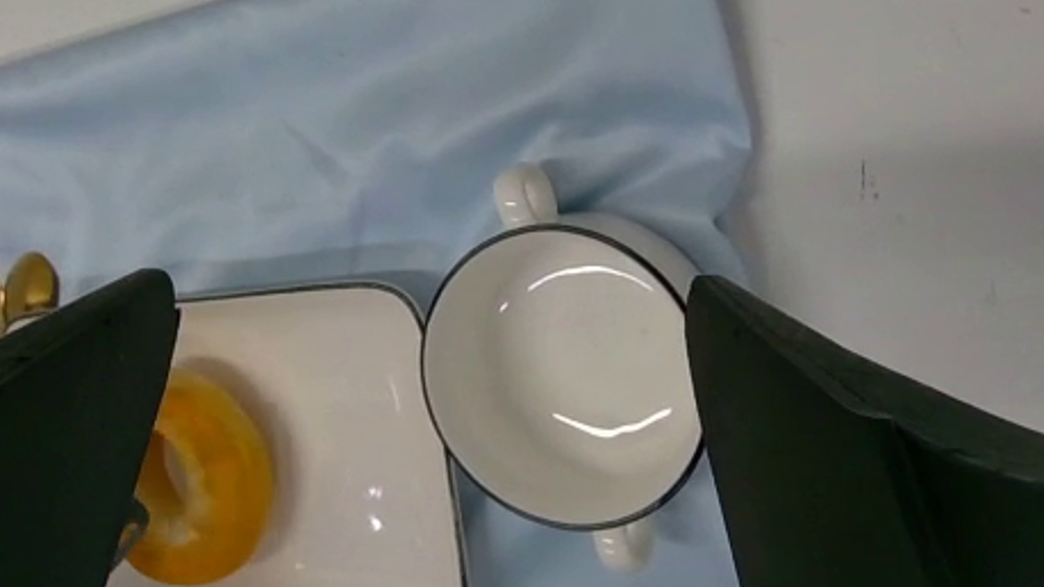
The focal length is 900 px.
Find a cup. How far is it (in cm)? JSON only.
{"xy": [556, 356], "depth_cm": 35.2}
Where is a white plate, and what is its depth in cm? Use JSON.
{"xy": [358, 560], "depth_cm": 38.4}
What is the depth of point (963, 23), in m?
0.295
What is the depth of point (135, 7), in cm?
44.1
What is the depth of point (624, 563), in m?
0.307
